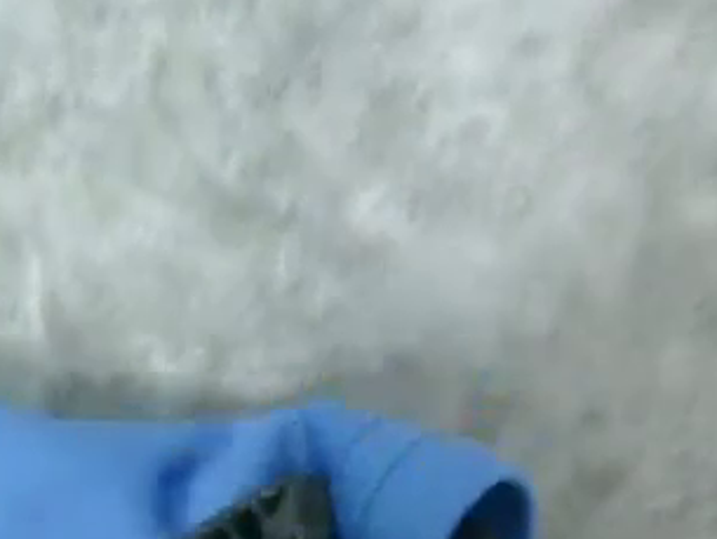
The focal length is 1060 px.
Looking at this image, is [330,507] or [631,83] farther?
[631,83]

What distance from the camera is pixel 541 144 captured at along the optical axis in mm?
142

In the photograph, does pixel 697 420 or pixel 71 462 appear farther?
pixel 697 420

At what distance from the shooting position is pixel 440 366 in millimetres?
140

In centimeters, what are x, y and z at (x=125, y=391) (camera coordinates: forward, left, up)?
(13.6, 3.0, -1.6)

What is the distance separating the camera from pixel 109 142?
0.14m

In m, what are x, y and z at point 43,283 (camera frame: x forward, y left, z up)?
(0.135, 0.039, -0.002)

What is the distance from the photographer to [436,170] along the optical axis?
0.14 m

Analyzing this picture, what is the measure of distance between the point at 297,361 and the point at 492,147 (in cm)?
3.8

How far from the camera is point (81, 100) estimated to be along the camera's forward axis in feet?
0.45

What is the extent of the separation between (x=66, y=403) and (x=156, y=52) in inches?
1.80

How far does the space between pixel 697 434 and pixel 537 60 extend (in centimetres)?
5.6

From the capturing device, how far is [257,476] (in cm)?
12.7

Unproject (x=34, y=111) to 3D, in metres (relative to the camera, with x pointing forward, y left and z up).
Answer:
(0.136, 0.040, 0.019)

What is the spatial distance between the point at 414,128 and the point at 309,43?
0.02m

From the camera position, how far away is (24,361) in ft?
0.44

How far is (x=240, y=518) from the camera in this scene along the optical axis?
0.384 feet

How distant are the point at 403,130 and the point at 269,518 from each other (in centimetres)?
5.4

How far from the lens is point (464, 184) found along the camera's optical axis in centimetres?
14.1
